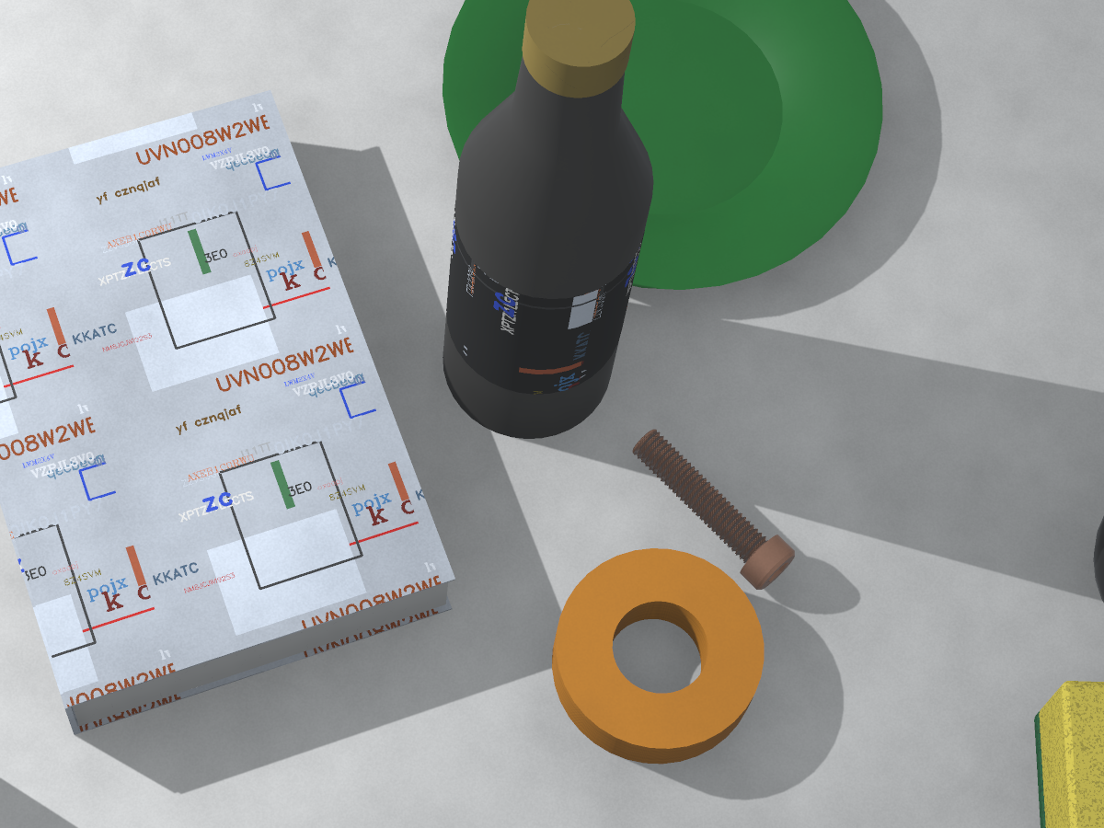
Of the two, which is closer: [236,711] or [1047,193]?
[236,711]

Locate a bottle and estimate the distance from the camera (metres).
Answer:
(547, 228), 0.781 metres

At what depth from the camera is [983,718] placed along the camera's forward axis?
2.927 ft

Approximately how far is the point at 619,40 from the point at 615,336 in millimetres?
174

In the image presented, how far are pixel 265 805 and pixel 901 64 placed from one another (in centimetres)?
36.6

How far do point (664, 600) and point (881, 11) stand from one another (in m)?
0.26

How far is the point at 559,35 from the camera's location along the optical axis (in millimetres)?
716

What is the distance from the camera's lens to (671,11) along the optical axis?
986 mm

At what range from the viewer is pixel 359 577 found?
86.2cm

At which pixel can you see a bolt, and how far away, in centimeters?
(716, 511), 90.0 centimeters

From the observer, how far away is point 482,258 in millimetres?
809

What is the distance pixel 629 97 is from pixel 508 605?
20.2 cm

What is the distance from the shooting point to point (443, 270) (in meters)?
0.94

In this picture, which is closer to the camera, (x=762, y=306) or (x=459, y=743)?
(x=459, y=743)

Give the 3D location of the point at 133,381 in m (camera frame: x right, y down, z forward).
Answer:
(-0.140, -0.011, 0.883)

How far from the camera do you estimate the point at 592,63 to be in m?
0.71

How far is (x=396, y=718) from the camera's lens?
2.880 feet

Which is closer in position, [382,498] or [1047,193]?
[382,498]

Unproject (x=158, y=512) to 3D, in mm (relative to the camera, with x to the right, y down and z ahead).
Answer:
(-129, 33, 866)
